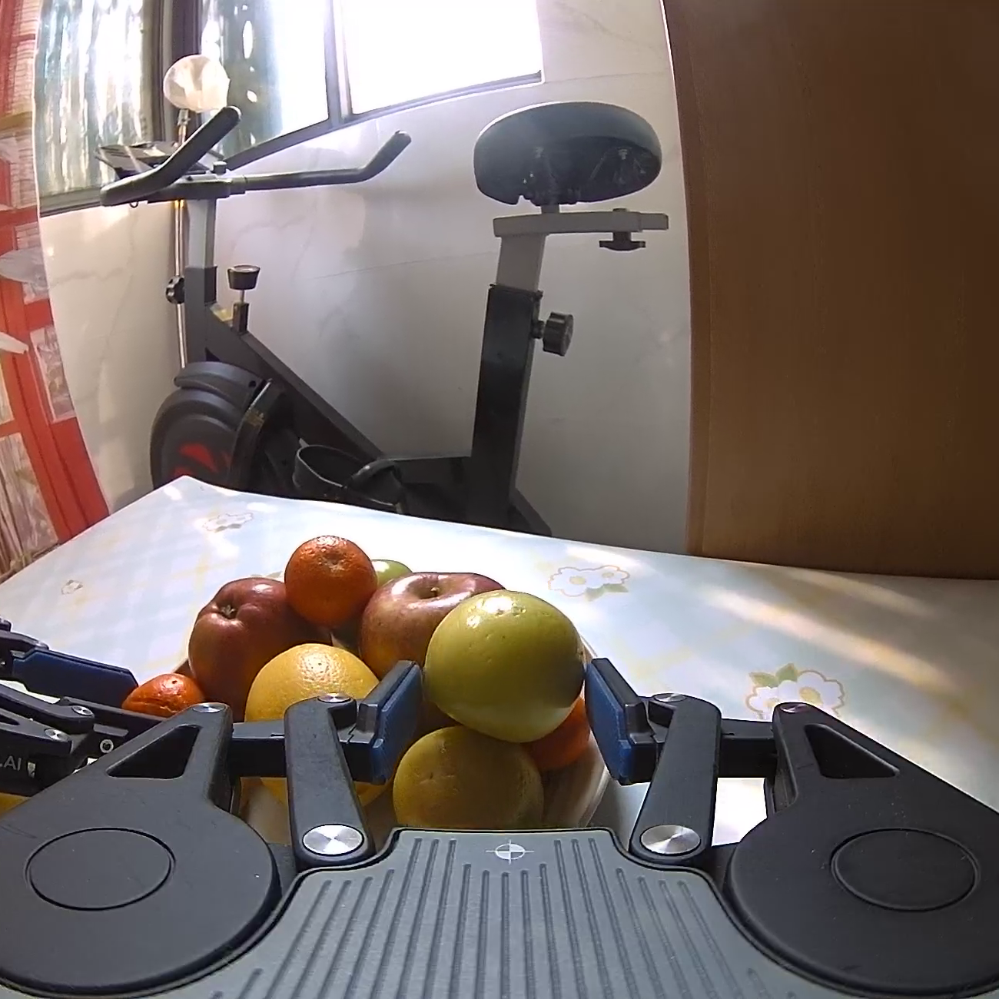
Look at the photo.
[INFO] which nearer the yellow-green fruit @ (459, 778) vs the exercise bike @ (241, 421): The yellow-green fruit
[INFO] the top green fruit @ (506, 660) depth value: 13 cm
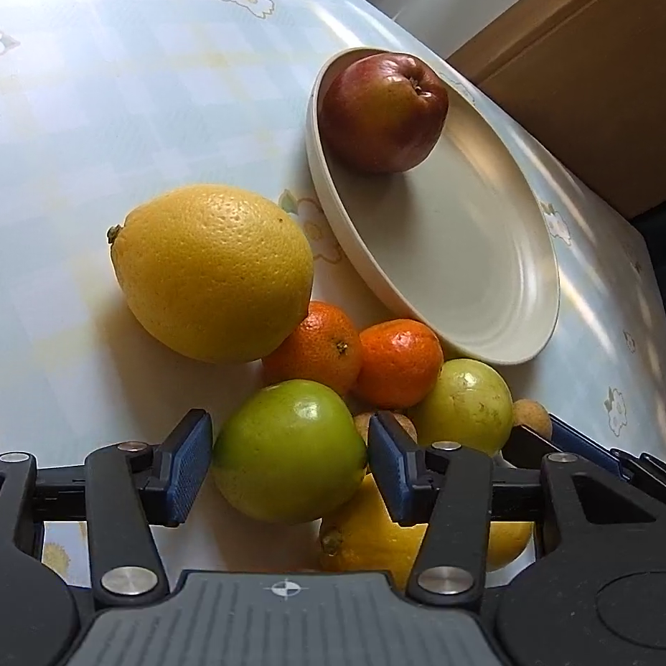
[INFO] which nearer the red apple @ (382, 113) vs the cream plate @ (450, 242): The red apple
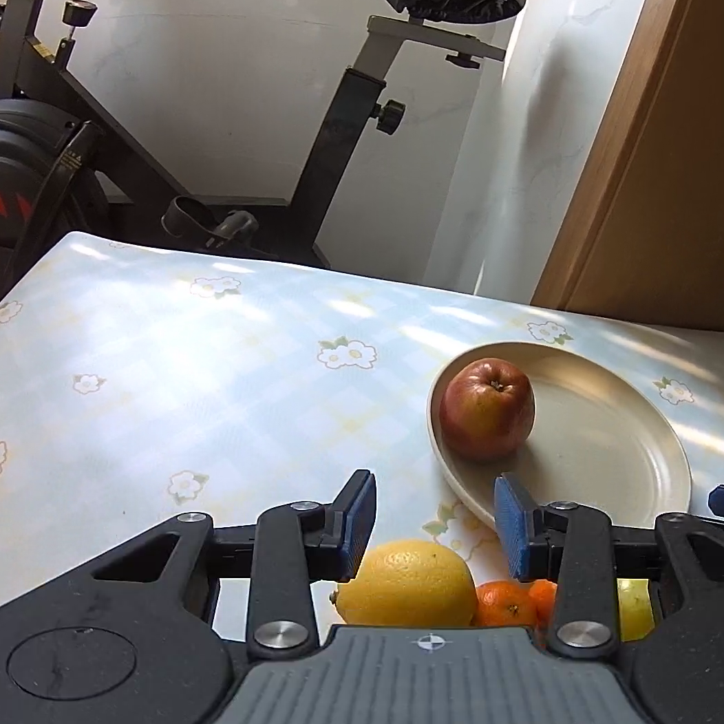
[INFO] which nearer the red apple @ (485, 412) vs the cream plate @ (600, 446): The red apple
